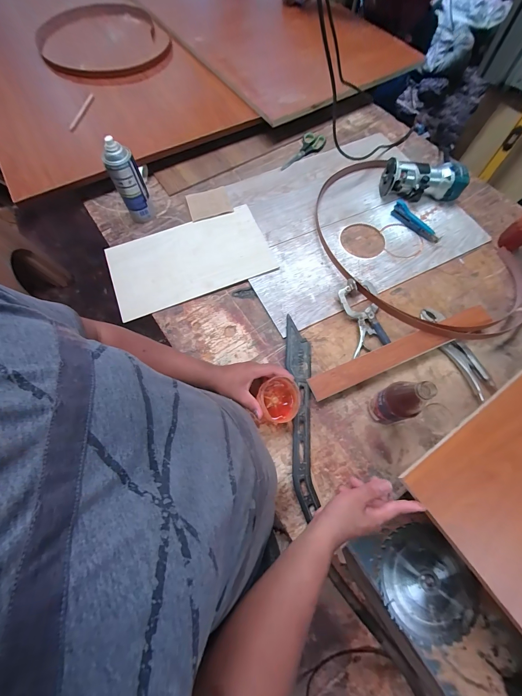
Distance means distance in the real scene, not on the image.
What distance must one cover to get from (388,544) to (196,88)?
1353mm

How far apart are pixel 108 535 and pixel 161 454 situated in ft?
0.248

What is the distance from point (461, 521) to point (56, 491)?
20.65 inches

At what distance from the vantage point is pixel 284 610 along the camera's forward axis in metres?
0.339

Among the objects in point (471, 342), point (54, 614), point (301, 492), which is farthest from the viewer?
point (471, 342)

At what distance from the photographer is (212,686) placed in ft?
0.981

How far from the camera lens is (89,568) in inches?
6.42

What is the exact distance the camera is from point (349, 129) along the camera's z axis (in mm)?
865

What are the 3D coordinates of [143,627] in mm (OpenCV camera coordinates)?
(-67, 159, 161)

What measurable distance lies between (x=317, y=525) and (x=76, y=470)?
13.72 inches

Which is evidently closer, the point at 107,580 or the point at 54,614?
the point at 54,614

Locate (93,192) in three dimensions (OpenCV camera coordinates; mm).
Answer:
(-450, -419, 763)

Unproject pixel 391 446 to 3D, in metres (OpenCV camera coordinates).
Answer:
(0.246, 0.187, 0.535)

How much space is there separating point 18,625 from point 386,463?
0.527 meters

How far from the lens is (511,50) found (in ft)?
3.853

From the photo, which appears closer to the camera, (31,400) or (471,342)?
(31,400)

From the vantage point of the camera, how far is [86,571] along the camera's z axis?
162mm

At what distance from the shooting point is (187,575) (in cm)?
19.5

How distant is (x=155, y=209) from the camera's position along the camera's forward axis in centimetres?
76.3

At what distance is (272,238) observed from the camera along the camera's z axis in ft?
2.344

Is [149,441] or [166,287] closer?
[149,441]

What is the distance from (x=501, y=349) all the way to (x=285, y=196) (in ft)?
2.069

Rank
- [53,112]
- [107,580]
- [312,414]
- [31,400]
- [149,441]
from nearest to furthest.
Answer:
1. [107,580]
2. [31,400]
3. [149,441]
4. [312,414]
5. [53,112]
